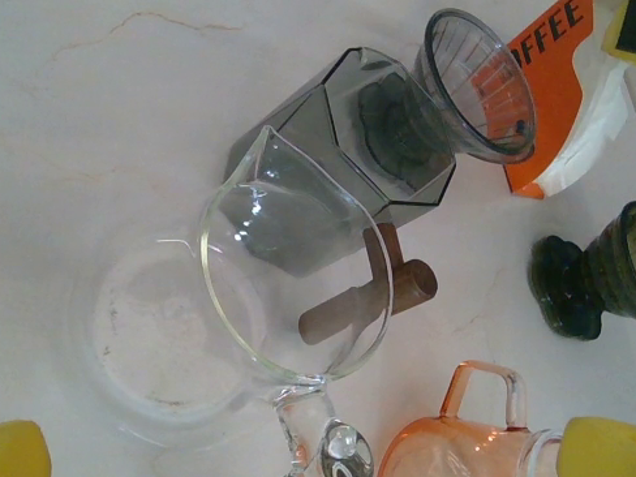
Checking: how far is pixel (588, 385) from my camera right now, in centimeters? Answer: 44.4 centimeters.
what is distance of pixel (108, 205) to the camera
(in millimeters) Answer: 247 millimeters.
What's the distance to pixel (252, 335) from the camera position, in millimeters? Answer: 270 millimeters.
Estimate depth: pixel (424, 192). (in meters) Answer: 0.245 meters.
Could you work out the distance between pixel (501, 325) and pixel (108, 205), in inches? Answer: 11.8 inches.
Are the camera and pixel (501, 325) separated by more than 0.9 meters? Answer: No.
